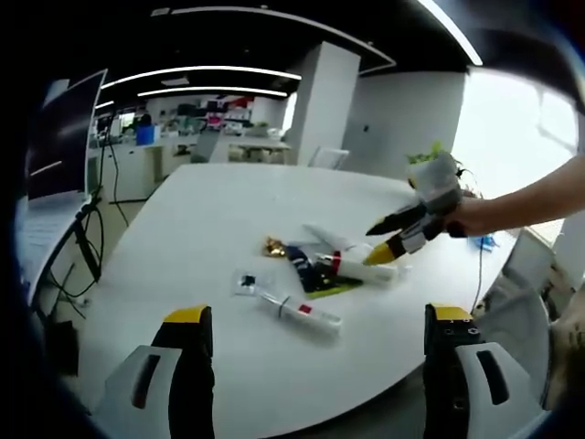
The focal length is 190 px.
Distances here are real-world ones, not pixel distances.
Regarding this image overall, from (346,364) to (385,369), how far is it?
0.055 meters

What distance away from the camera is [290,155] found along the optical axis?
2.942m

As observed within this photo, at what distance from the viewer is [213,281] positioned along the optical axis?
279 millimetres

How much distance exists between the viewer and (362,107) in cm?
302.0

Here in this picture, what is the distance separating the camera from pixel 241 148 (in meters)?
4.055

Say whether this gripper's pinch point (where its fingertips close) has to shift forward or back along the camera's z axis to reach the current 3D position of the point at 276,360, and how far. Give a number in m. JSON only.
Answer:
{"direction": "forward", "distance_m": 0.065}

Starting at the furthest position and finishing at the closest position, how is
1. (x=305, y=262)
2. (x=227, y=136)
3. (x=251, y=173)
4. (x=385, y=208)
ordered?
(x=227, y=136)
(x=251, y=173)
(x=385, y=208)
(x=305, y=262)

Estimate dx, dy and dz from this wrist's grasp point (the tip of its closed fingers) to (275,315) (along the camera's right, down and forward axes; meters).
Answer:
(-0.050, 0.079, 0.127)

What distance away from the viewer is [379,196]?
0.931 metres

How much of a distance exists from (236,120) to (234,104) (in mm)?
529

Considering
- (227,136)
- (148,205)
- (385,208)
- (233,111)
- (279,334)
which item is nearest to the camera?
(279,334)

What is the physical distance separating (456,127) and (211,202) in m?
2.713

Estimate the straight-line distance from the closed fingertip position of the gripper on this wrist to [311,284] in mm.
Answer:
200

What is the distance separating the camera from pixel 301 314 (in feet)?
0.763

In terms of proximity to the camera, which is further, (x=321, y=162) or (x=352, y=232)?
(x=321, y=162)

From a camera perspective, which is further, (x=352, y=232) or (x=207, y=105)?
(x=207, y=105)

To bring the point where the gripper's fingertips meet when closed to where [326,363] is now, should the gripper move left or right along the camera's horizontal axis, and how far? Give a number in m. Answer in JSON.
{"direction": "right", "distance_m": 0.021}

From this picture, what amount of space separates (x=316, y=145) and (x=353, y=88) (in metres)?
1.141

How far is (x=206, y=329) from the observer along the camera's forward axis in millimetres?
80

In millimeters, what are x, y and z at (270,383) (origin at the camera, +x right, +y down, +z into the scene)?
(-47, 178, 159)

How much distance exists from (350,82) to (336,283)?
309.3 centimetres

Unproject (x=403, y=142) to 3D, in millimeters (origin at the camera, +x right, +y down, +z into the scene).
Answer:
(1352, -1227, 2454)

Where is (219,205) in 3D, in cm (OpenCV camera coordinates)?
(-27.3, -5.8, 52.4)

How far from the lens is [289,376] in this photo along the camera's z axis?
0.568ft

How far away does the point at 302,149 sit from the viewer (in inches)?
106.03

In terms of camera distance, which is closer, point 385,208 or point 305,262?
point 305,262

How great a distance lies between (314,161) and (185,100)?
555.1 centimetres
